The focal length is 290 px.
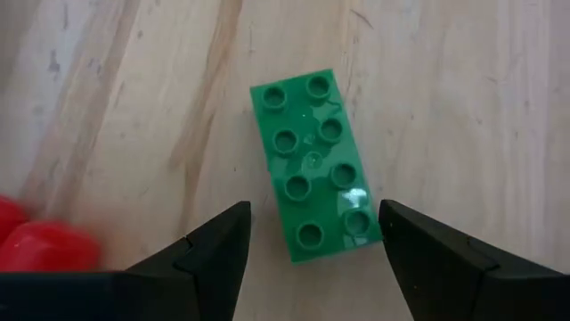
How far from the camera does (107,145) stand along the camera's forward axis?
120mm

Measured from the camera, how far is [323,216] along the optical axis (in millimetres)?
95

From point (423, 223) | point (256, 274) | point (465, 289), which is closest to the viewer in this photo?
point (465, 289)

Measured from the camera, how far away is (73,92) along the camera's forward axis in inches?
4.91

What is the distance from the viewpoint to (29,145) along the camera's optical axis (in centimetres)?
12.0

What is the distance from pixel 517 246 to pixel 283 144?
3.91 inches

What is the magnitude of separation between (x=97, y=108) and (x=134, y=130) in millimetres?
20

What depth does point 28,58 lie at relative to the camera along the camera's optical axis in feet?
0.420

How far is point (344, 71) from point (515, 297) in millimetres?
100

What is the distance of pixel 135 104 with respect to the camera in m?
0.123

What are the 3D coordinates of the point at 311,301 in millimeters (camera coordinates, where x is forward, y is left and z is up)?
(107, -9, -52)

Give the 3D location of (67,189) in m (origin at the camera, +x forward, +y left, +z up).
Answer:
(0.117, 0.090, -0.011)

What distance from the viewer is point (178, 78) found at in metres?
0.125

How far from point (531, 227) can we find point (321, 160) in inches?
3.53

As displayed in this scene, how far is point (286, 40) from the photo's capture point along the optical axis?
0.128 meters

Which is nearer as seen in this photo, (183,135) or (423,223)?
(423,223)

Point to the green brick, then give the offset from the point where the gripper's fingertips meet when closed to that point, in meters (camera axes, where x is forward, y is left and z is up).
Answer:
(317, 168), offset (-0.012, 0.000, 0.017)

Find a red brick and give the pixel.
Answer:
(40,245)

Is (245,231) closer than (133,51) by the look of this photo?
Yes
